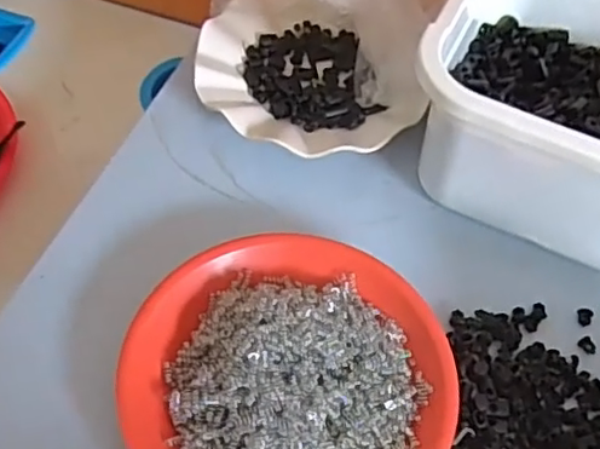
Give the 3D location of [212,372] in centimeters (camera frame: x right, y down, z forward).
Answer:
(-5.2, 8.7, 40.6)

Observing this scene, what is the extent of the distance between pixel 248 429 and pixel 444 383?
120 millimetres

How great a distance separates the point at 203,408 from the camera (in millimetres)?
400

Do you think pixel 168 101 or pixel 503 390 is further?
pixel 168 101

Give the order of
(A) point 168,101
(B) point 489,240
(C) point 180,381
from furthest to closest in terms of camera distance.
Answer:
(A) point 168,101 → (B) point 489,240 → (C) point 180,381

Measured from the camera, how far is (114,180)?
20.01 inches

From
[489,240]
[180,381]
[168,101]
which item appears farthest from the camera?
[168,101]

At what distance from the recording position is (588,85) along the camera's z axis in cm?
51.9

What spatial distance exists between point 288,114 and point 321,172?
0.05 m

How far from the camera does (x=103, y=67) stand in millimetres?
666

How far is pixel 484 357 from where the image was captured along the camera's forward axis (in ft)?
1.47

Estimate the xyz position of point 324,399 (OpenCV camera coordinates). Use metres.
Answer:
(0.014, 0.102, 0.400)

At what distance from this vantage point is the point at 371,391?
411 millimetres

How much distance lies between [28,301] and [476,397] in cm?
28.9

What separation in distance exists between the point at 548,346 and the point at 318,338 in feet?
0.51

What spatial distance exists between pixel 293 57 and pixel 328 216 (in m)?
0.15

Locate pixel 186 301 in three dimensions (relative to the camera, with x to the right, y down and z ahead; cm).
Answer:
(-7.2, 5.0, 44.3)

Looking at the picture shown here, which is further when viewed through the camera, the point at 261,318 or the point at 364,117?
the point at 364,117

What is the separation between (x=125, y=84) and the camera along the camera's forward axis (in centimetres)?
66.1

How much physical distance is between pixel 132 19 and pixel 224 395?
434 mm

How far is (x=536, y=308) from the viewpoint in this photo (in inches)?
18.62

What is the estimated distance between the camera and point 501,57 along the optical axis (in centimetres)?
54.2
